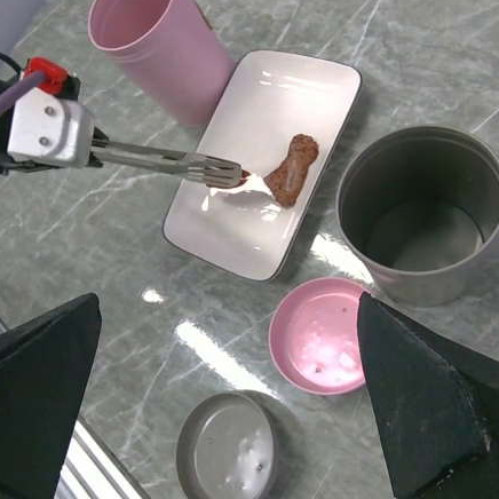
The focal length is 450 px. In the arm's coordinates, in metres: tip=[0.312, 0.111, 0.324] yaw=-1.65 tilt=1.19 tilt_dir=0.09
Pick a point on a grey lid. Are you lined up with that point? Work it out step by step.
Grey lid: pixel (227, 443)
Spot straight below the gripper: (368, 353)
Error right in the picture: about -0.145 m
Error up in the picture: about -0.087 m
Picture right, in the arm's axes = (cos(yaw), sin(yaw)) = (cos(-1.65), sin(-1.65)) = (-0.079, -0.997)
Picture up, in the arm's axes = (-sin(yaw), cos(yaw)) = (0.997, -0.079)
Move = error right * picture right + error up * picture up = -0.145 * (-0.079, -0.997) + (-0.087) * (0.997, -0.079) = (-0.075, 0.151) m
New position = tip + move = (0.312, 0.111) + (-0.075, 0.151) = (0.237, 0.262) m
Length of the move = sqrt((-0.075)^2 + 0.151^2) = 0.169 m
Lined up (within 0.02 m)? 0.169 >= 0.02, so no
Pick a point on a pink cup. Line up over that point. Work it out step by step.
Pink cup: pixel (183, 50)
Spot straight below the gripper: (368, 353)
Error right in the picture: about -0.146 m
Error up in the picture: about 0.298 m
Picture right, in the arm's axes = (cos(yaw), sin(yaw)) = (cos(-1.65), sin(-1.65)) = (-0.079, -0.997)
Picture up, in the arm's axes = (-sin(yaw), cos(yaw)) = (0.997, -0.079)
Move = error right * picture right + error up * picture up = -0.146 * (-0.079, -0.997) + 0.298 * (0.997, -0.079) = (0.309, 0.122) m
New position = tip + move = (0.312, 0.111) + (0.309, 0.122) = (0.621, 0.233) m
Length of the move = sqrt(0.309^2 + 0.122^2) = 0.332 m
Lined up already (within 0.02 m)? 0.332 >= 0.02, so no
